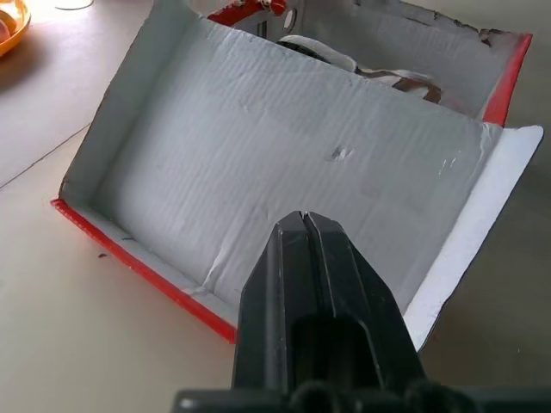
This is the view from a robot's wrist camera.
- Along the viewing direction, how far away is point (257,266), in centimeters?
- Around 7.7 centimeters.
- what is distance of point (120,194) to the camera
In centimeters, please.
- Point (120,194) sits about 20.7 centimeters away.
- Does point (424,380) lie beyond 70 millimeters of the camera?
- No.
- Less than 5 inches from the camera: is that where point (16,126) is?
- No.
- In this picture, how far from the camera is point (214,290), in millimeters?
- Estimated at 175 millimeters.
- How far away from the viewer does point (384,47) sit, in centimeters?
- The depth is 30.9 centimeters.
